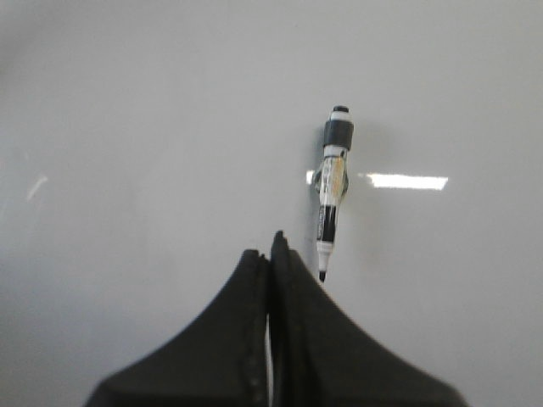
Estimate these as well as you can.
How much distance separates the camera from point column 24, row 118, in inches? Point column 24, row 118 sits about 15 in away.
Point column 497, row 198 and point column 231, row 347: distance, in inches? Around 14 in.
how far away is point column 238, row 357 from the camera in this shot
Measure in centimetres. Around 7 cm.
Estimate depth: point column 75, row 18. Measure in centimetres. 37 cm or so.
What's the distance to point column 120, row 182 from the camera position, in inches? 14 in or so.
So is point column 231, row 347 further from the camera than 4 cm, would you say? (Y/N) Y.
